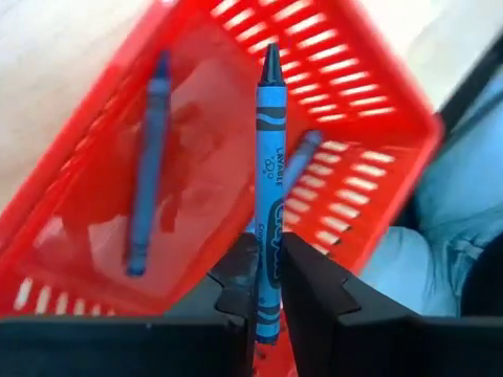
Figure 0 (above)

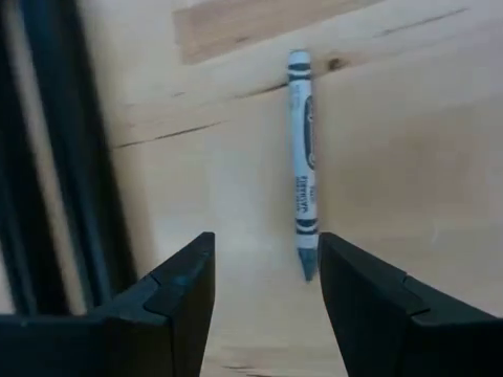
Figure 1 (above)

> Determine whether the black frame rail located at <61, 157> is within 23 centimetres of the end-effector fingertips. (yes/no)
Yes.
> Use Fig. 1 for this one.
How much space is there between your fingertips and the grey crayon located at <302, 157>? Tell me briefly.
Around 4 centimetres to the grey crayon located at <302, 157>.
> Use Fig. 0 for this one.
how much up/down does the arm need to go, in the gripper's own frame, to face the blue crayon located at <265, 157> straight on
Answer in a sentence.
Nudge it 3 centimetres up.
